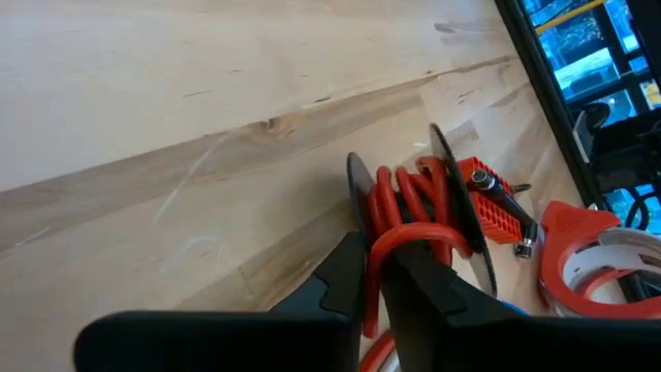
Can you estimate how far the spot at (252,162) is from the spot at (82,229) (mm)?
49 mm or so.

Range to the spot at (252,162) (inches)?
4.3 in from the camera.

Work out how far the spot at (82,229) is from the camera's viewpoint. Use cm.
The spot at (82,229) sits about 7.5 cm away.

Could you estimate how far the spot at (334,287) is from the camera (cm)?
It's roughly 6.7 cm from the lens.

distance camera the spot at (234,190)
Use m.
About 0.102 m from the camera.

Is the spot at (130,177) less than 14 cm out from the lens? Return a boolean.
true

